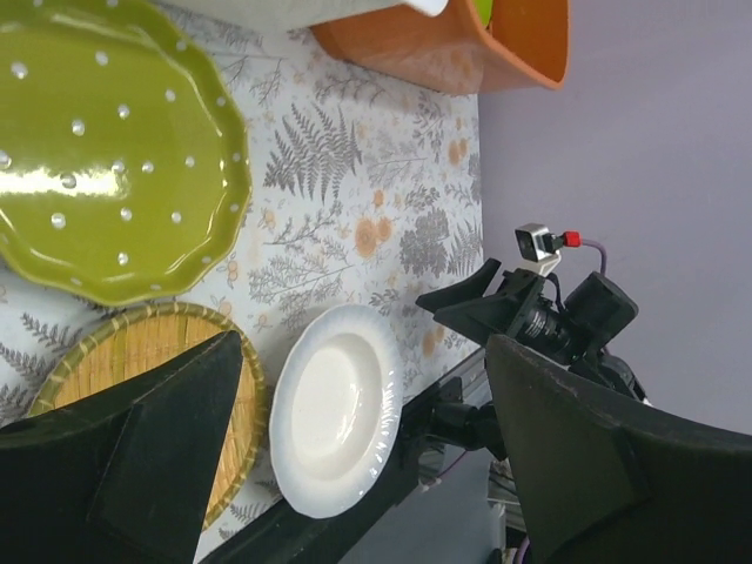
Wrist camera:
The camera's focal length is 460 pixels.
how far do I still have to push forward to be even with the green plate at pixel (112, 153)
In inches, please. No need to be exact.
approx. 7in
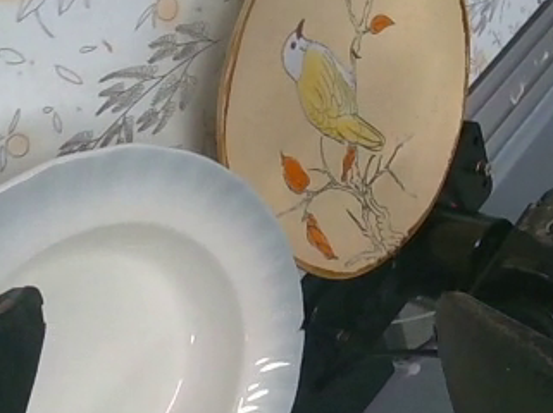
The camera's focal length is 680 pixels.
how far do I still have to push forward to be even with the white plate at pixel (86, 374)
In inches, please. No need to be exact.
approx. 2in
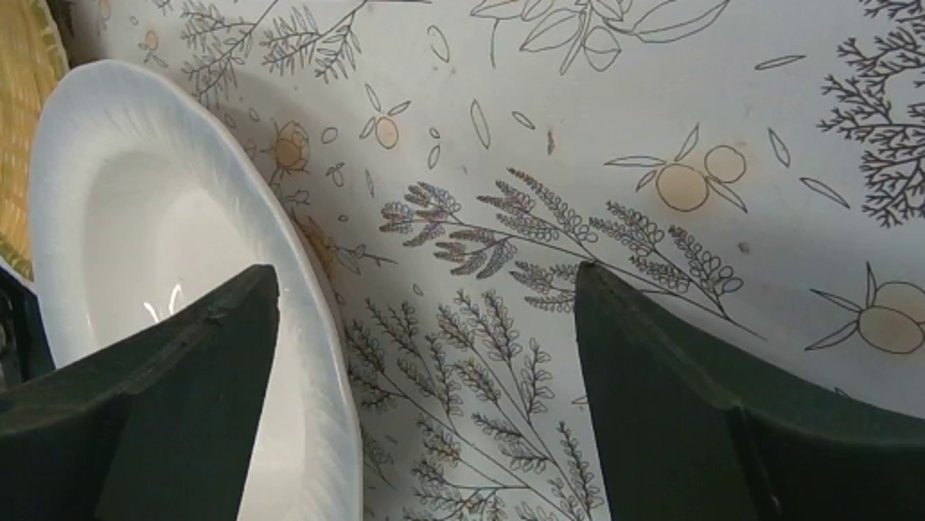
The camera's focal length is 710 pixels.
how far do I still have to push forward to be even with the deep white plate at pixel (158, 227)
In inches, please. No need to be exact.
approx. 4in
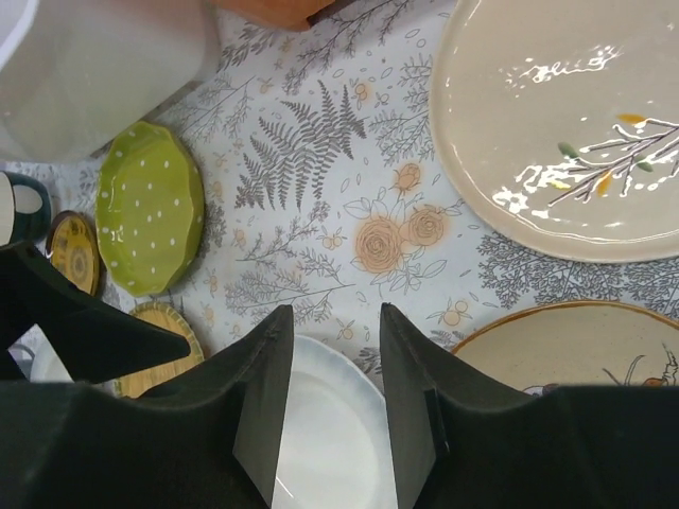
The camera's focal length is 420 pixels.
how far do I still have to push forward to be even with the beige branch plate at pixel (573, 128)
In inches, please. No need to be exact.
approx. 5in
